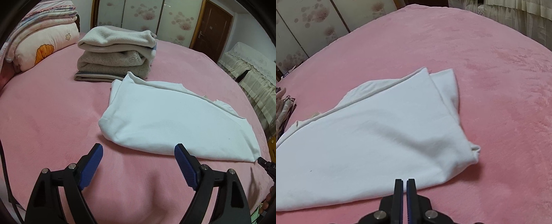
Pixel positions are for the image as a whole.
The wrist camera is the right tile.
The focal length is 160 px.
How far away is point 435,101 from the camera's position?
0.675ft

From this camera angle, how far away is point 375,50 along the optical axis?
490mm

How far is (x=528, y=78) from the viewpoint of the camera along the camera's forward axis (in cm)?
20.7

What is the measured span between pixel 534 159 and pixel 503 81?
0.429 feet

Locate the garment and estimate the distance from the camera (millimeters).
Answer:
(362, 145), 204 millimeters

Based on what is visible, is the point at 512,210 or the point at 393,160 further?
the point at 393,160

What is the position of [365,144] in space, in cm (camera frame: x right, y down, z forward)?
(-6.6, 4.3, 20.3)

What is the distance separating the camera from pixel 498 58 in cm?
26.3

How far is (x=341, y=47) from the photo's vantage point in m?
0.820

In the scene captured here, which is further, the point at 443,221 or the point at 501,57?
the point at 501,57

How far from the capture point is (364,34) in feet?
2.646

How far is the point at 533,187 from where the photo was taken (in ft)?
0.360

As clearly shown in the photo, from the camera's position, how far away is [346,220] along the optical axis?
0.456 ft

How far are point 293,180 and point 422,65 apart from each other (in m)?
0.323

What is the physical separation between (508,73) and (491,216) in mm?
221

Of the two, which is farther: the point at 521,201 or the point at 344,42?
the point at 344,42

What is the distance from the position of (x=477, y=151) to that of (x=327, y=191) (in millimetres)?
191

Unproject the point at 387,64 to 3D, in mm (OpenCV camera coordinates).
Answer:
(-64, -118, 368)
